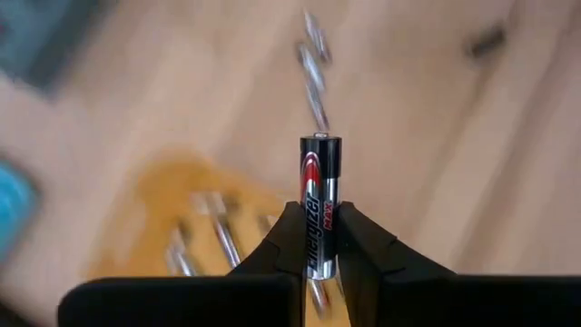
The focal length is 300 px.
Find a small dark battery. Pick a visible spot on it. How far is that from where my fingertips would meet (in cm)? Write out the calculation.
Where the fingertips would meet: at (320, 218), depth ≈ 11.0 cm
Small dark battery: at (320, 145), depth ≈ 9.4 cm
Ahead = object depth − fingertip depth = 9.4 − 11.0 = -1.6 cm
Right of the fingertips ≈ -0.1 cm
Down from the fingertips ≈ -2.6 cm
Total distance = √(ahead² + right² + down²) = √((-1.6)² + (-0.1)² + (-2.6)²) = 3.1 cm
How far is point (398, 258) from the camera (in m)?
0.065
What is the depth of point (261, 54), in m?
0.282
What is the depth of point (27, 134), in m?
0.290
